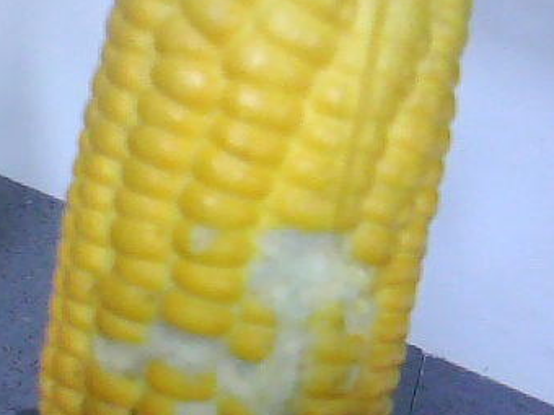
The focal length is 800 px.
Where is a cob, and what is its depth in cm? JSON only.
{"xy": [266, 135], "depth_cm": 8.5}
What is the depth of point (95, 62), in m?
0.575
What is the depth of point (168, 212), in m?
0.088
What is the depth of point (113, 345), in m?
0.094
